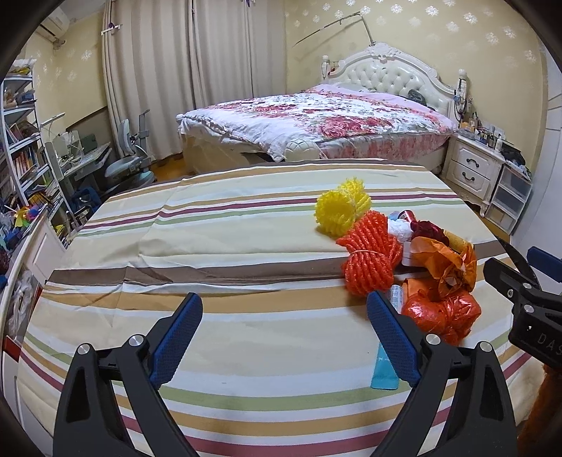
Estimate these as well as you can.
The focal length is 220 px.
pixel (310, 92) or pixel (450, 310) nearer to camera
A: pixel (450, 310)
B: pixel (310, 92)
A
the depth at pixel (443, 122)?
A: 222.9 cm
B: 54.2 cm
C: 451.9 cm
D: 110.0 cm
D
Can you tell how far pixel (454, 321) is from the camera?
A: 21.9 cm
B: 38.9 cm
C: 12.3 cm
C
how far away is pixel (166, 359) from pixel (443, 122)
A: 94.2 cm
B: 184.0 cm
B
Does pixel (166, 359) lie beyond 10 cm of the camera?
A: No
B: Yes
A
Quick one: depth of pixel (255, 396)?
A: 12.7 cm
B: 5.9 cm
A
